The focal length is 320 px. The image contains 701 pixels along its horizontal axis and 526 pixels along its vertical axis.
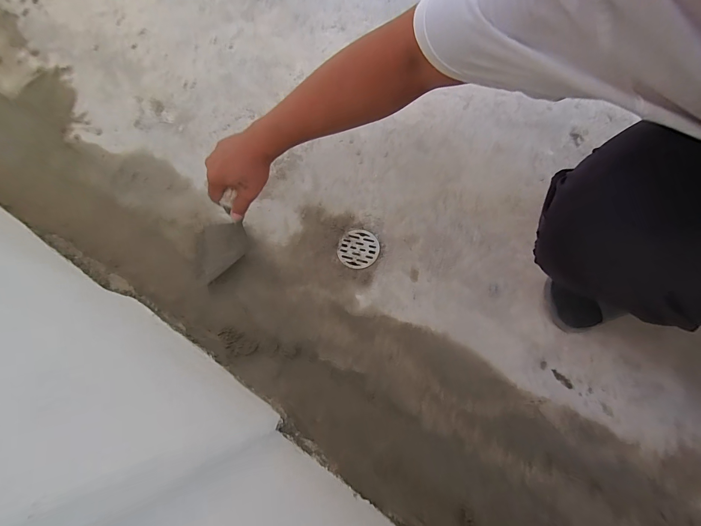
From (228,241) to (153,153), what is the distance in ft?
0.983

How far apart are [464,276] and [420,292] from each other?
8.2 centimetres

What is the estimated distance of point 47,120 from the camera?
72.0 cm

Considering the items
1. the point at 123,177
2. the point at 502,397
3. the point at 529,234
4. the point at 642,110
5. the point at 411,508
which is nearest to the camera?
the point at 642,110

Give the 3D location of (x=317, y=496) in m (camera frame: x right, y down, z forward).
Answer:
(-0.043, 0.307, 0.425)

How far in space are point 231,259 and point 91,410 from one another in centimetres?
28.5

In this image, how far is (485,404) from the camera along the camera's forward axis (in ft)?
1.553

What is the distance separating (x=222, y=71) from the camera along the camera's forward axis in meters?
0.731

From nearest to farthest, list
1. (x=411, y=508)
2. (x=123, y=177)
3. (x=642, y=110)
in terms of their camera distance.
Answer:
(x=642, y=110) → (x=411, y=508) → (x=123, y=177)

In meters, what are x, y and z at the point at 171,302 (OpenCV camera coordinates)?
(-0.308, 0.068, 0.558)

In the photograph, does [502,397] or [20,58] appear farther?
[20,58]

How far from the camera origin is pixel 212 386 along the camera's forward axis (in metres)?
0.492

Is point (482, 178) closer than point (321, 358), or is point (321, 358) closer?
point (321, 358)

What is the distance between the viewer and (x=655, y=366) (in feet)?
1.565

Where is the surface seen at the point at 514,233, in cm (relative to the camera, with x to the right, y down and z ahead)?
(29.5, -5.3, 58.2)

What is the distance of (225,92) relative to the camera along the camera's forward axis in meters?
0.728

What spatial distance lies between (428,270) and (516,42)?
361mm

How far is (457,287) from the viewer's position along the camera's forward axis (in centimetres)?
54.0

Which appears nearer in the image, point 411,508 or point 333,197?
point 411,508

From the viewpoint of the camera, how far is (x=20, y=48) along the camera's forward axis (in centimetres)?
81.0

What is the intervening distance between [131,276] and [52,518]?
0.346m

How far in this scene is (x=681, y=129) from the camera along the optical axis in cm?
20.6

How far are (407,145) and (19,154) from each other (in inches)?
32.51
